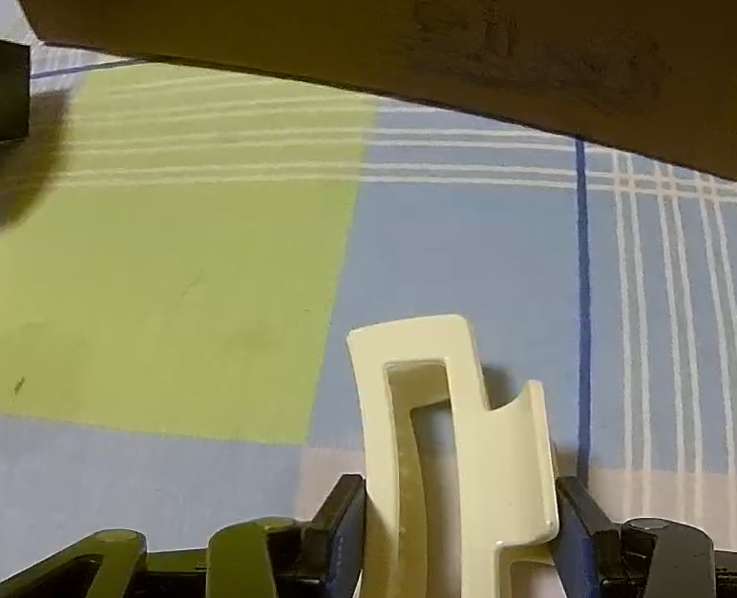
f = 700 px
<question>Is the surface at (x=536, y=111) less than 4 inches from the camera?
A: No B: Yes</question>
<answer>A</answer>
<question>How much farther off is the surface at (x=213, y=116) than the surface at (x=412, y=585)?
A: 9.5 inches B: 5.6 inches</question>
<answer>B</answer>
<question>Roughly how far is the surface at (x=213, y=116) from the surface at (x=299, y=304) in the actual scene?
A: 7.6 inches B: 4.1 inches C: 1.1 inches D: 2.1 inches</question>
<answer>B</answer>
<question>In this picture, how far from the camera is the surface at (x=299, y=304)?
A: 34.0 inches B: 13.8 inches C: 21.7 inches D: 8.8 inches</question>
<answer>D</answer>
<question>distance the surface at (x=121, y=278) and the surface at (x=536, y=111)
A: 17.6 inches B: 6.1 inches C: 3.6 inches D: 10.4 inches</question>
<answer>B</answer>
